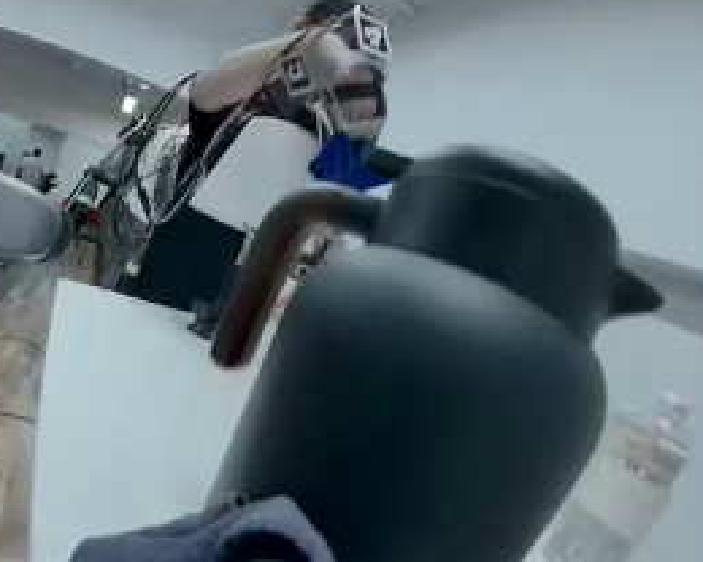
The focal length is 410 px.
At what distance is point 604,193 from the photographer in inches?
65.22

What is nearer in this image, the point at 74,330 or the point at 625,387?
the point at 74,330

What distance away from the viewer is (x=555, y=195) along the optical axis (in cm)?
13.6

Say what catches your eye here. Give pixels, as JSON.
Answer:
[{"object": "kettle", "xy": [442, 390]}]

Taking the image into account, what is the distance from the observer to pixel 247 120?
0.66 meters

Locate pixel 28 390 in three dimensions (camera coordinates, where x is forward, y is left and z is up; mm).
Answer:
(1518, 1532, -451)

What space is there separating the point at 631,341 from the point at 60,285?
5.811 feet

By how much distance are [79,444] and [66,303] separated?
0.37 meters

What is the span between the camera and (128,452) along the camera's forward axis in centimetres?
23.5

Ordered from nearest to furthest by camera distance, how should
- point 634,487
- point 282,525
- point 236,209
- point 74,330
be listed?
1. point 282,525
2. point 634,487
3. point 74,330
4. point 236,209

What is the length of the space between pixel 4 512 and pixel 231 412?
1.13 metres

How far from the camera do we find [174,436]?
0.29 meters

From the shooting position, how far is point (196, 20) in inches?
148.95

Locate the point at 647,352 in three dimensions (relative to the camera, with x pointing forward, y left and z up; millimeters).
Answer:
(1376, -1096, -204)

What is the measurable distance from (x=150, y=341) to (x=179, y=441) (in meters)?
0.26

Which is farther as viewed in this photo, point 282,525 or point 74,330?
point 74,330

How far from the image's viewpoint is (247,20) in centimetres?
404.7

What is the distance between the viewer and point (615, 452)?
13.37 inches
